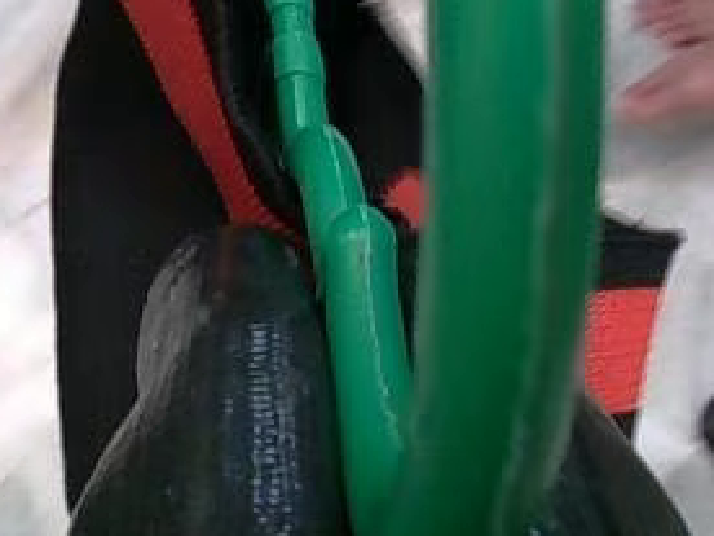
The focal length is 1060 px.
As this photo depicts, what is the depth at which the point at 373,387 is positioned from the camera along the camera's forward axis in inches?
2.51

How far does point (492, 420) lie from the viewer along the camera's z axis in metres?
0.057

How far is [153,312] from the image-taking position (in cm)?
7.8

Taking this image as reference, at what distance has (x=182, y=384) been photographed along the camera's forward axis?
6.5cm

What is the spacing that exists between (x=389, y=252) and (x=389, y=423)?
0.015 metres

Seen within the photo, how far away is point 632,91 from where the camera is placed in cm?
85.5

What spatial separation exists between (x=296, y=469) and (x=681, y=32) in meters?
0.875

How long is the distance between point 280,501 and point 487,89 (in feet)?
0.082

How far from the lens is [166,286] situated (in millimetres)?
78

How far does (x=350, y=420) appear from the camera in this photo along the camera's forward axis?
63 mm

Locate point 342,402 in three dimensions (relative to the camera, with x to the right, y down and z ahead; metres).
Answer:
(-0.001, 0.008, 0.064)

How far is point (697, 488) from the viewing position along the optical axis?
83.0cm

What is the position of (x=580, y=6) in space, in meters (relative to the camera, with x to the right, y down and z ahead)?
(0.011, -0.013, 0.052)

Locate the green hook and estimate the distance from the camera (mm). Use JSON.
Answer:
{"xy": [503, 104], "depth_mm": 54}
